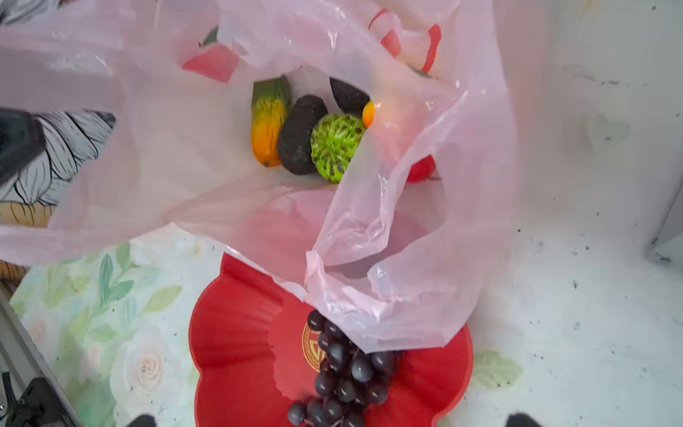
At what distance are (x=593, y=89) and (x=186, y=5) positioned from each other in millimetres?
349

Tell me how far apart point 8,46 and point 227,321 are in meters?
0.257

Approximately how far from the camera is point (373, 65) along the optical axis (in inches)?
10.05

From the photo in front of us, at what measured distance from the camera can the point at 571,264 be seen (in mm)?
301

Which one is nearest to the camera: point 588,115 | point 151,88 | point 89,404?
point 151,88

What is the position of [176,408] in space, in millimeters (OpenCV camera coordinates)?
(-178, 197, 372)

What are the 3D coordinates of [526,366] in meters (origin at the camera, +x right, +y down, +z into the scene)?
(0.148, 0.115, 0.287)

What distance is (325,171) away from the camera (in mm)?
358

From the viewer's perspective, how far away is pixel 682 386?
0.254 metres

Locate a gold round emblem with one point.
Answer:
(309, 348)

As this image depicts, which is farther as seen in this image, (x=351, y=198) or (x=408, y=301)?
(x=351, y=198)

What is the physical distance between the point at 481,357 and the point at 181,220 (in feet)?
0.852

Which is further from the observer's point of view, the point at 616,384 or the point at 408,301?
the point at 616,384

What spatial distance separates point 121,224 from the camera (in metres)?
0.232

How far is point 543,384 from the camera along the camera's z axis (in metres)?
0.280

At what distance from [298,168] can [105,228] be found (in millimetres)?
201

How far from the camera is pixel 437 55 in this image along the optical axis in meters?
0.254

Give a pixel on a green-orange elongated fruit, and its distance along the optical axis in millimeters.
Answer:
(269, 123), 400 millimeters

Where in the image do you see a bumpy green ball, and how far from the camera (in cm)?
(335, 146), 34.4 cm

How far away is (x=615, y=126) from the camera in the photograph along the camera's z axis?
32.7 centimetres
